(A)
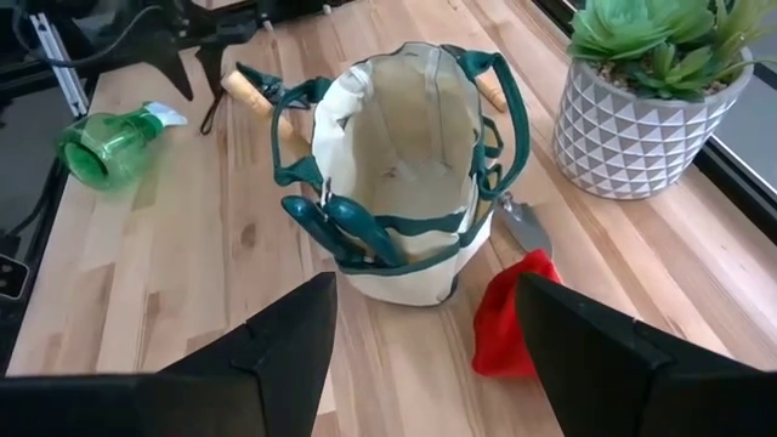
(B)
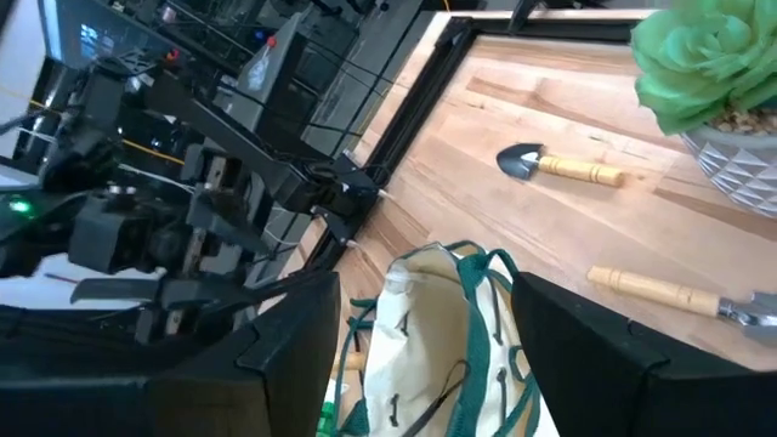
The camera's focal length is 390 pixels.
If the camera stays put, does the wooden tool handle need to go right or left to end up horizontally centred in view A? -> right
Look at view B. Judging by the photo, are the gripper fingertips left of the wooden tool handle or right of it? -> left
